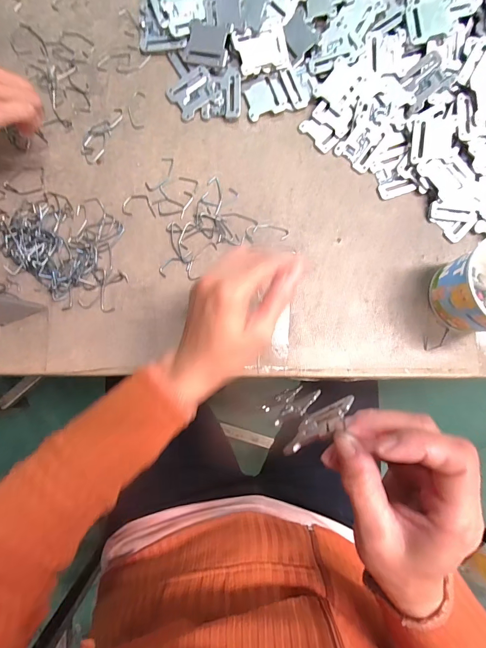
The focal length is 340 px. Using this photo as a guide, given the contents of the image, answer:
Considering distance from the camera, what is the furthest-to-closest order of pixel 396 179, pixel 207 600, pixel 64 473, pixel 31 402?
pixel 31 402 → pixel 396 179 → pixel 207 600 → pixel 64 473

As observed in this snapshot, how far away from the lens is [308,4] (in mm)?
383

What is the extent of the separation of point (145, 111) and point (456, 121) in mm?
339

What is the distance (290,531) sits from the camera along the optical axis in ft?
1.122

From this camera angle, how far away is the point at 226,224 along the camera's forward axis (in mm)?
364

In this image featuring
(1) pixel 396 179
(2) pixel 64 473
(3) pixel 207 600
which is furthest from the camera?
(1) pixel 396 179

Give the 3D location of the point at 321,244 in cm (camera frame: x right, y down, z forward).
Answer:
(8.6, -8.7, 36.8)

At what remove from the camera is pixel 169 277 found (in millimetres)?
354

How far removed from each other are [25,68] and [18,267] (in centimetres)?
22.8

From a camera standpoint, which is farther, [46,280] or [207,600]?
[46,280]

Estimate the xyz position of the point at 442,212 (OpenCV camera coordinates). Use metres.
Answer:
(0.222, -0.124, 0.375)

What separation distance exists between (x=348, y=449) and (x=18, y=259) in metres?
0.353

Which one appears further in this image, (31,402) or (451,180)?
(31,402)

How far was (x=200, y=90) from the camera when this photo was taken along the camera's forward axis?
37.6 centimetres

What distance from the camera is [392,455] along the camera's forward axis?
16.6 cm

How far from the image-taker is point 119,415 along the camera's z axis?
24.4cm

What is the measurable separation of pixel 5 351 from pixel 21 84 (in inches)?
9.79

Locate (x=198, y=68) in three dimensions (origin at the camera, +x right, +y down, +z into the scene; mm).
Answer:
(-50, -284, 374)

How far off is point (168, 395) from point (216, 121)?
31.1cm

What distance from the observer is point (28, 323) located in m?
0.340

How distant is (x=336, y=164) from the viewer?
38.0cm

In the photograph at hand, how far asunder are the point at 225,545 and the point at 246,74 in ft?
1.604

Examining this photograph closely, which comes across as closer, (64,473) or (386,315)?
(64,473)
